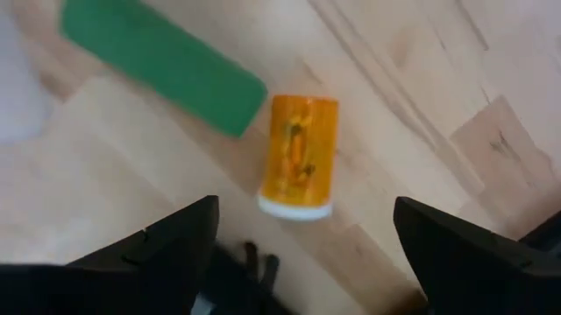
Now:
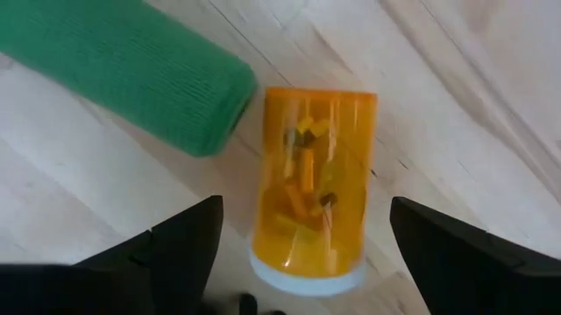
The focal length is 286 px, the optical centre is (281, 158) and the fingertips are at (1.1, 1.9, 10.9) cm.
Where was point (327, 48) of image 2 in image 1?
[310, 72]
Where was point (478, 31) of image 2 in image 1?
[400, 67]
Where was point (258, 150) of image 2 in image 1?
[266, 136]
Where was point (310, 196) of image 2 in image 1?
[298, 166]
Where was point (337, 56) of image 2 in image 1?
[316, 77]
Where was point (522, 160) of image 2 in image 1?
[432, 150]
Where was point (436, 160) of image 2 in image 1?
[378, 146]
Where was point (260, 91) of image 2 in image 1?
[269, 97]
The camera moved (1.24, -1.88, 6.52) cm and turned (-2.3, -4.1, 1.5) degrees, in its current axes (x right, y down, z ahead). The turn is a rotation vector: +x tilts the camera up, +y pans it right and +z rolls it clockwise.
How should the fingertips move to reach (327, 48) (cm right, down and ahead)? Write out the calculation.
Same point in image 1: (310, 72)
Lens distortion: small
With the camera's turn undone = (310, 72) rotated by (2.3, 4.1, -1.5) degrees = (329, 57)
Parallax in y = 57 - 48 = 9 px, too small to triangulate
Depth ≈ 11.2 cm
Right of the camera = (x - centre x) * depth / focal length = (327 - 281) * 11.2 / 286 = 1.8 cm
Down from the camera = (y - centre y) * depth / focal length = (48 - 158) * 11.2 / 286 = -4.3 cm
From the fingertips = (right, down, depth) - fingertips = (1.8, -4.3, 11.2) - (1.1, 1.9, 10.9) = (0.7, -6.2, 0.3) cm
Would closing now pinch that exact spot? no
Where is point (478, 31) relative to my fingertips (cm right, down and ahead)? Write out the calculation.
Same point in image 1: (400, 67)
Lens distortion: small
With the camera's turn undone = (400, 67) rotated by (2.3, 4.1, -1.5) degrees = (424, 47)
Parallax in x = 424 - 478 = -54 px
Pixels from centre = 424 - 281 = 143 px
Depth = (focal length * move right - pixels from centre * move ahead) / parallax = (286 * 1.24 - 143 * 6.52) / (-54) = (354.64 - 932.36) / (-54) = -577.72 / (-54) = 10.7 cm
Right of the camera = (x - centre x) * depth / focal length = (478 - 281) * 10.7 / 286 = 7.4 cm
Down from the camera = (y - centre y) * depth / focal length = (31 - 158) * 10.7 / 286 = -4.8 cm
From the fingertips = (right, down, depth) - fingertips = (7.4, -4.8, 10.7) - (1.1, 1.9, 10.9) = (6.3, -6.7, -0.2) cm
Would closing now pinch that exact spot? no
